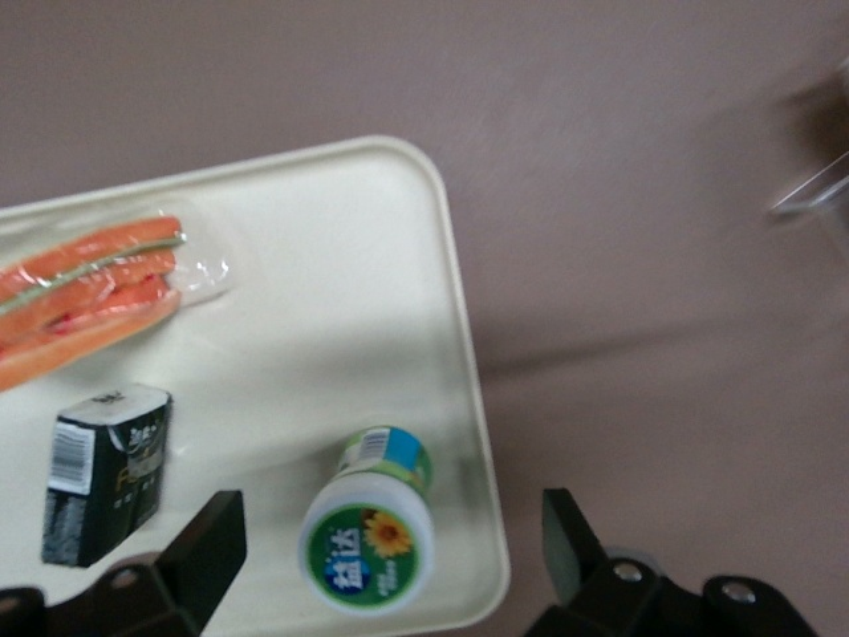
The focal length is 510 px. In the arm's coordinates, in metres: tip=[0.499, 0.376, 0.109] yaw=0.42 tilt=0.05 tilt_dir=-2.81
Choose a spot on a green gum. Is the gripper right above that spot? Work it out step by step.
Green gum: pixel (369, 530)
Spot straight below the gripper: (424, 389)
Offset right in the picture: about -0.017 m
Offset up in the picture: about -0.034 m
Picture right, in the arm's axes = (cos(yaw), sin(yaw)) = (cos(0.42), sin(0.42)) = (0.913, 0.408)
Picture up, in the arm's axes = (-sin(yaw), cos(yaw)) = (-0.408, 0.913)
Move = offset right * picture right + offset up * picture up = -0.017 * (0.913, 0.408) + (-0.034) * (-0.408, 0.913) = (-0.002, -0.038) m
Target = tip + move = (0.499, 0.376) + (-0.002, -0.038) = (0.497, 0.338) m
Distance to move = sqrt((-0.002)^2 + (-0.038)^2) = 0.038 m
Lined up (within 0.02 m)? 0.038 >= 0.02, so no
